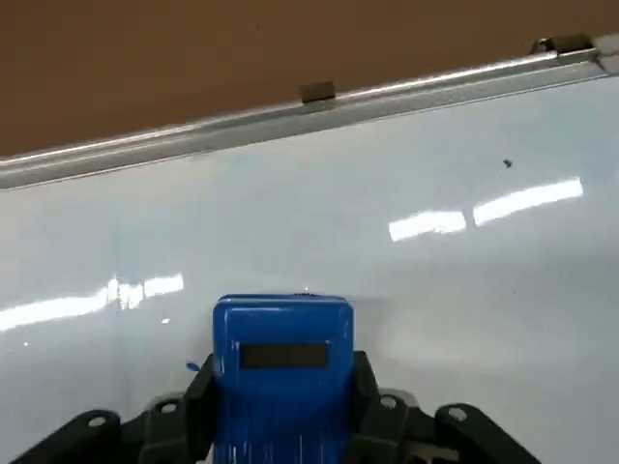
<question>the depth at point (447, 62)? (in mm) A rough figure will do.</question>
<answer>192 mm.</answer>
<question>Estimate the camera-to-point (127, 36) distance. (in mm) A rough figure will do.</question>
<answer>203 mm.</answer>
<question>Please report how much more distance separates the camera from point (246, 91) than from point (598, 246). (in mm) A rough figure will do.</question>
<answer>30 mm.</answer>
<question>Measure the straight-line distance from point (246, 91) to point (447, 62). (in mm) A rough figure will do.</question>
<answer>105 mm.</answer>
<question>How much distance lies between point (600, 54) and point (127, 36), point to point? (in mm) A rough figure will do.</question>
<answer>237 mm.</answer>
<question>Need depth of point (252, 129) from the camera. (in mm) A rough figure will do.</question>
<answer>177 mm.</answer>
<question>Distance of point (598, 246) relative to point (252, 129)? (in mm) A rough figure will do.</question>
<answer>164 mm.</answer>
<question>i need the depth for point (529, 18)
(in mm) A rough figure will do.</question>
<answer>193 mm.</answer>
